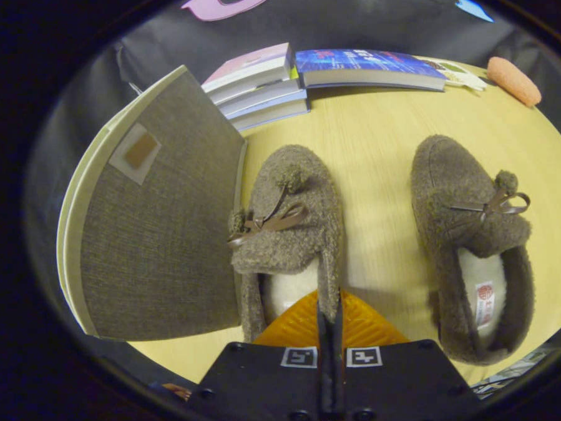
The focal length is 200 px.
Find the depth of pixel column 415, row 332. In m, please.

0.126

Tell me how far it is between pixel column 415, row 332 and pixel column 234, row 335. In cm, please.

19.3

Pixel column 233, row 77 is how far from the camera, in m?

0.255

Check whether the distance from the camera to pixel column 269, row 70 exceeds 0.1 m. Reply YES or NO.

YES

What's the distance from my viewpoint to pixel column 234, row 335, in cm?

18.9

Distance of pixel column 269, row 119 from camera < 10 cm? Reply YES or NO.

NO

